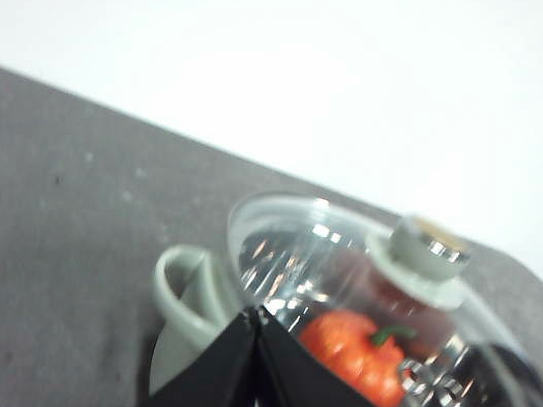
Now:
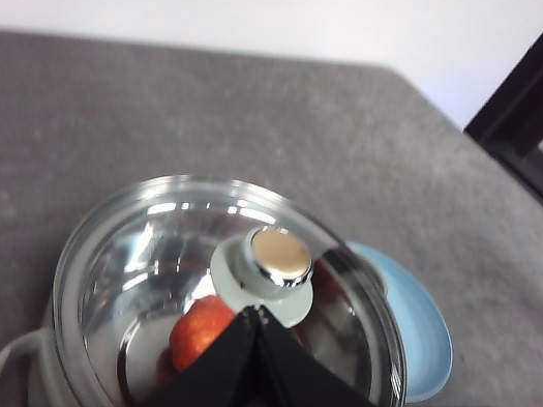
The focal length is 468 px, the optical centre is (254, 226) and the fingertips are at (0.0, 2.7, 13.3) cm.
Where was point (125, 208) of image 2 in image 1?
[277, 211]
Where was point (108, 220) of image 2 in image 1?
[261, 215]
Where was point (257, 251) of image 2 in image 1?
[416, 224]
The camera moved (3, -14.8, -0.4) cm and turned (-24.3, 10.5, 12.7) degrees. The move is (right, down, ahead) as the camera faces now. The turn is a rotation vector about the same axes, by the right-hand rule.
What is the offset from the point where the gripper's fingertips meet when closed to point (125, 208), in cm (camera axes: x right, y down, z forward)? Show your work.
Same point in image 1: (277, 211)
Lens distortion: small
Without the rotation = (277, 211) rotated by (24.3, -10.5, -12.7) degrees = (159, 1)
Shift in y = 1 - 208 = -207 px
Pixels from centre = 1 - 226 = -225 px
Depth = (focal length · move down - pixels from centre · move ahead) / shift = (468 · (-14.8) - (-225) · (-0.4)) / (-207) = (-6926.4 - 90) / (-207) = -7016.4 / (-207) = 33.9 cm
Right of the camera = (x - centre x) · depth / focal length = (125 - 254) · 33.9 / 468 = -9.3 cm
Down from the camera = (y - centre y) · depth / focal length = (208 - 226) · 33.9 / 468 = -1.3 cm
Offset = (right, down, depth) - fingertips = (-9.3, -1.3, 33.9) - (0.0, 2.7, 13.3) = (-9.3, -4.0, 20.6) cm
Between the fingers? no
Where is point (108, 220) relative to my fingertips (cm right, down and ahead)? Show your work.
Same point in image 1: (261, 215)
Lens distortion: small
Without the rotation = (261, 215) rotated by (24.3, -10.5, -12.7) degrees = (143, 10)
Shift in y = 10 - 220 = -210 px
Pixels from centre = 10 - 226 = -216 px
Depth = (focal length · move down - pixels from centre · move ahead) / shift = (468 · (-14.8) - (-216) · (-0.4)) / (-210) = (-6926.4 - 86.4) / (-210) = -7012.8 / (-210) = 33.4 cm
Right of the camera = (x - centre x) · depth / focal length = (108 - 254) · 33.4 / 468 = -10.4 cm
Down from the camera = (y - centre y) · depth / focal length = (220 - 226) · 33.4 / 468 = -0.4 cm
Offset = (right, down, depth) - fingertips = (-10.4, -0.4, 33.4) - (0.0, 2.7, 13.3) = (-10.4, -3.1, 20.1) cm
Between the fingers? no
